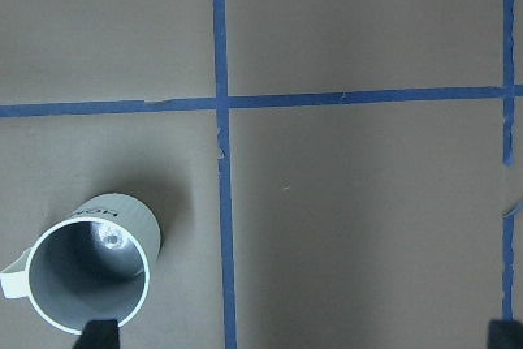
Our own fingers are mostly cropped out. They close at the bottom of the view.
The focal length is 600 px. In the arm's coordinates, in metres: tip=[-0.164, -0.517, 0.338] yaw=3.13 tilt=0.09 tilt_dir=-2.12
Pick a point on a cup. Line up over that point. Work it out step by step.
Cup: at (91, 270)
Spot straight below the gripper: (251, 172)
Gap right in the picture ≈ -0.135 m
Gap up in the picture ≈ -0.078 m
Picture right, in the arm's axes = (cos(yaw), sin(yaw)) = (cos(3.13), sin(3.13)) = (-1.000, 0.012)
Picture up, in the arm's axes = (-sin(yaw), cos(yaw)) = (-0.012, -1.000)
Move = gap right · picture right + gap up · picture up = -0.135 · (-1.000, 0.012) + (-0.078) · (-0.012, -1.000) = (0.136, 0.076) m
New position = tip + move = (-0.164, -0.517) + (0.136, 0.076) = (-0.028, -0.441) m
Distance to move = √(0.136² + 0.076²) = 0.156 m
Lined up already (within 0.02 m)? 0.156 ≥ 0.02, so no
